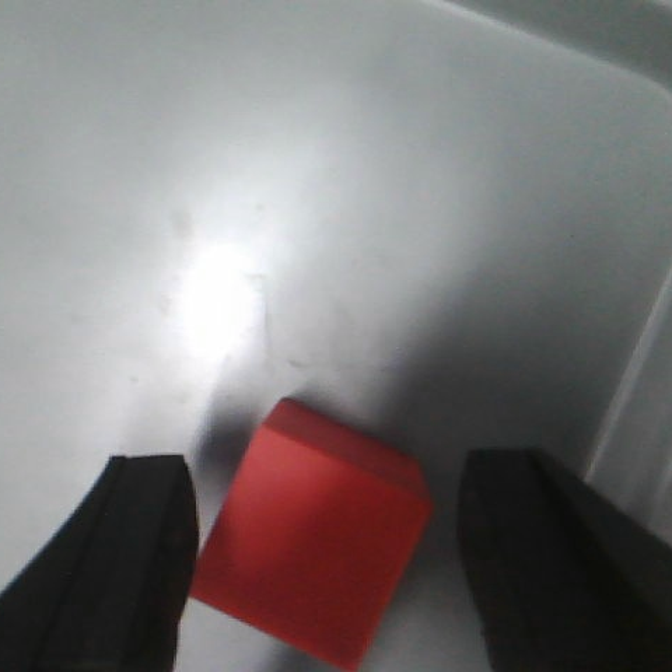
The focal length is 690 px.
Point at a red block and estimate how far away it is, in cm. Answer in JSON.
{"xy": [312, 546], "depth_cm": 13.0}
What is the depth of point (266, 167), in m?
0.17
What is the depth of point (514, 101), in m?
0.16
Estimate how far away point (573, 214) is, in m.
0.16
